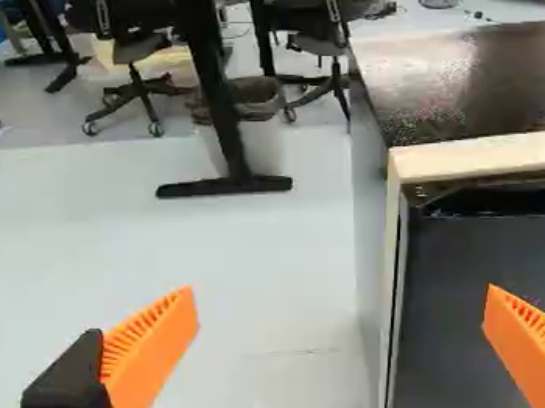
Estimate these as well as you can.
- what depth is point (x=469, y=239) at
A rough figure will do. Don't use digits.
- two hundred ninety-six millimetres
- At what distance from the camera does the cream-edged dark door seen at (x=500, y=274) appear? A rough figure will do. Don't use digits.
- three hundred twenty-five millimetres
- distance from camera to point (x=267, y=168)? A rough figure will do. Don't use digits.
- one thousand six hundred eight millimetres
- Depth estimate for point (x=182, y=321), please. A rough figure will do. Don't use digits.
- one hundred seventy-seven millimetres
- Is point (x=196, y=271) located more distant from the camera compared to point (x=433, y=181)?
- yes
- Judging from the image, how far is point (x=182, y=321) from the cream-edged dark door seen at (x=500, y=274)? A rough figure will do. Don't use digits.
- two hundred ninety-nine millimetres
